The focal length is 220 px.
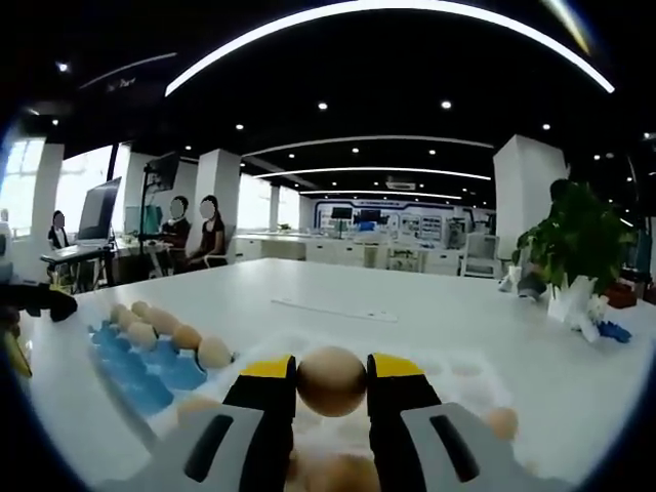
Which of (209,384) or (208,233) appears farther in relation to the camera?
(208,233)

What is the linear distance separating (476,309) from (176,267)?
8.763 feet

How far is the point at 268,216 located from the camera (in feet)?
20.00

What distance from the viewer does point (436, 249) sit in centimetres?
251.0

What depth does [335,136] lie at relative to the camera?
12.527 ft

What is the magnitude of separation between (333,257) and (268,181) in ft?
14.10

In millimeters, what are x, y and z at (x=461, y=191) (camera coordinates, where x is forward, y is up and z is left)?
(5085, 1773, -3629)

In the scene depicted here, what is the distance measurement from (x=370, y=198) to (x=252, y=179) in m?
3.40

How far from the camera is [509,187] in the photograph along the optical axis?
2.50 metres

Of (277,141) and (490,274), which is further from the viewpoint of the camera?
(277,141)

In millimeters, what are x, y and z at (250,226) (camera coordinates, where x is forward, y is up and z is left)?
(5759, 803, 2278)

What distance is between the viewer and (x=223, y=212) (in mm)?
4413

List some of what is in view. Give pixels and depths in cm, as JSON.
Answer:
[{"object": "egg", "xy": [332, 380], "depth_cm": 8.8}]

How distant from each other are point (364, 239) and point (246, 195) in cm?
411.3

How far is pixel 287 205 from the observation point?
5929mm

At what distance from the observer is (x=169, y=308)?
38.1 centimetres

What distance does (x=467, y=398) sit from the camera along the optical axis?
14.4 cm

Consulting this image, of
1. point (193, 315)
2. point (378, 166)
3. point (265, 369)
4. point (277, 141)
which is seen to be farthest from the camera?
point (378, 166)
